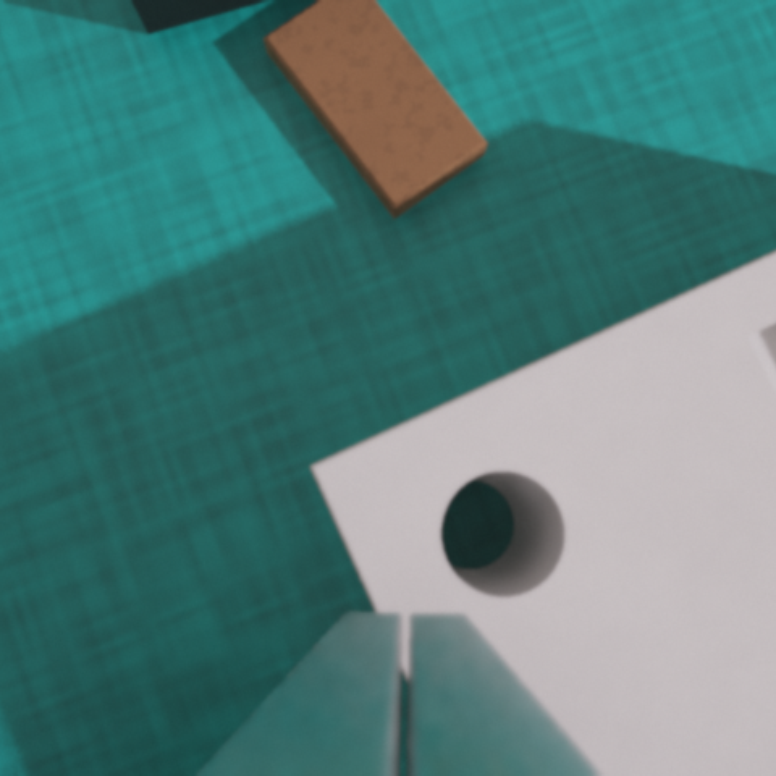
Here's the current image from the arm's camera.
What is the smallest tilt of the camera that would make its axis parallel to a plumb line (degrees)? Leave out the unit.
7
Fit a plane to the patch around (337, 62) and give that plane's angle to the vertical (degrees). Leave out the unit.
90
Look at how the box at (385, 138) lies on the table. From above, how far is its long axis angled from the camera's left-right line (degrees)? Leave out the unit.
53
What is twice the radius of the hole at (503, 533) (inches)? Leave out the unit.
0.9
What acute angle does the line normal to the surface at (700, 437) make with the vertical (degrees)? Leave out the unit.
0
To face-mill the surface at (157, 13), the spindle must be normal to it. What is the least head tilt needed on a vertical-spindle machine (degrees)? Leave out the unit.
90
